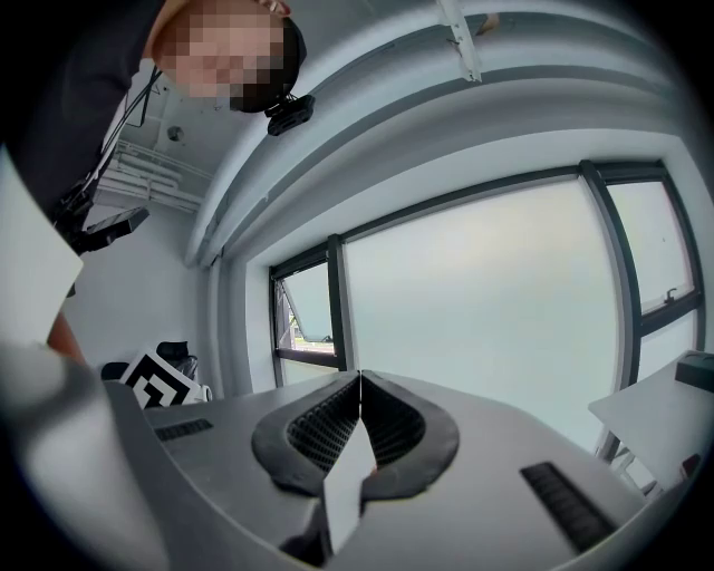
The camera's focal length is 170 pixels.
- what depth is the surface at 500,189 at
[m] Return JSON.
- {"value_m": 0.6}
- What distance separates the surface at 316,323 from the camera (m)? Return JSON.
- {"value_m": 1.5}
- Range to the surface at 299,370 (m)? Return JSON.
- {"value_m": 1.4}
- Please determine how far apart the surface at 299,370 and the surface at 222,336 are. [m] Return JSON.
- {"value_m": 1.1}
- Compare the depth of the surface at 222,336 and the surface at 365,209; which is closer to the camera? Return JSON.
- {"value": "surface at 365,209"}
- The surface at 413,230 is how far from the camera (m)? Return JSON.
- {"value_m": 0.9}
